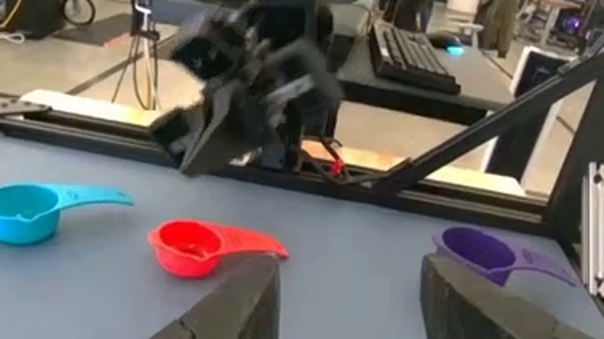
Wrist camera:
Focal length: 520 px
<question>For a narrow frame that holds only half the photo, right or left, which half should go in so the handle seen at 79,195 is excluded?</question>
<answer>right</answer>
<question>Turn the picture upside down. Is the handle seen at 79,195 now to the left or right of the purple cup seen at 489,255?</question>
<answer>right</answer>
<question>Relative to the purple cup seen at 489,255, does the gripper go away from or toward it when sliding slightly left in the camera's view?</question>
<answer>away from</answer>
<question>Suppose a haze effect is added that grows stronger toward the top of the picture; which of the handle seen at 79,195 or the purple cup seen at 489,255 looks hazier?</question>
<answer>the handle</answer>
